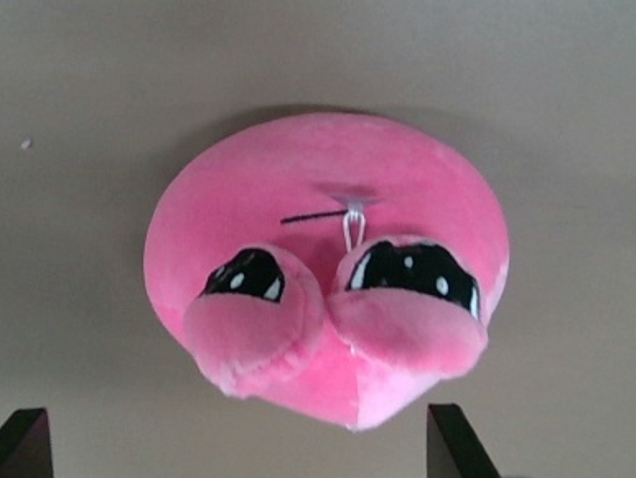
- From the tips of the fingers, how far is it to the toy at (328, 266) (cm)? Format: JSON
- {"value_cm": 9.7}
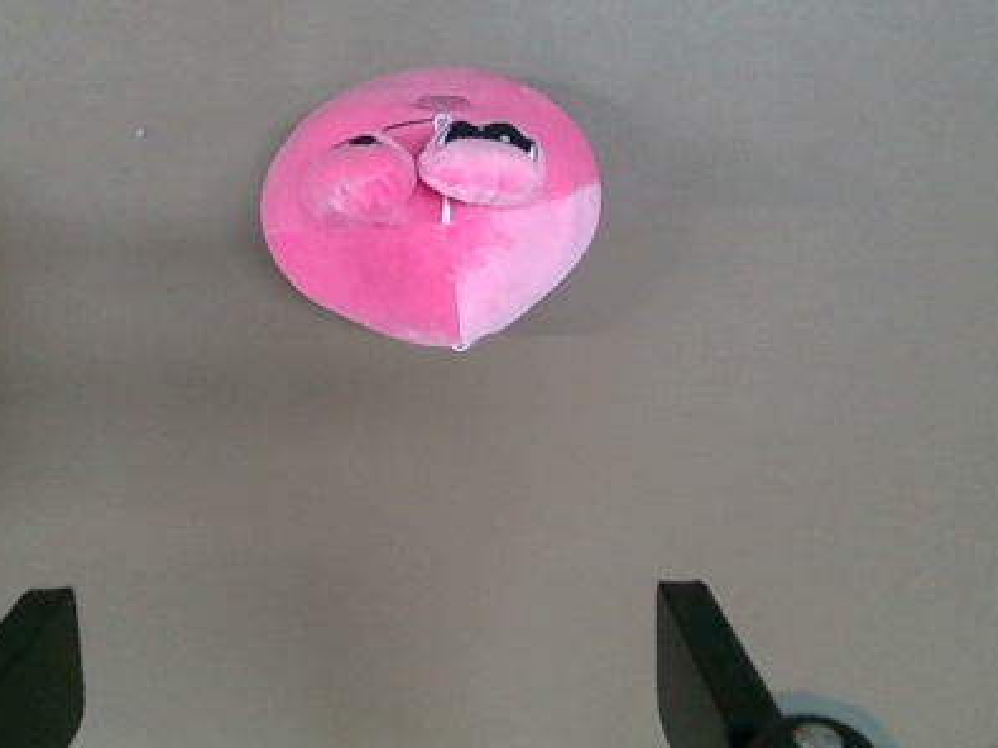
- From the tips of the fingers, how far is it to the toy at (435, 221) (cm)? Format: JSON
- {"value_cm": 31.5}
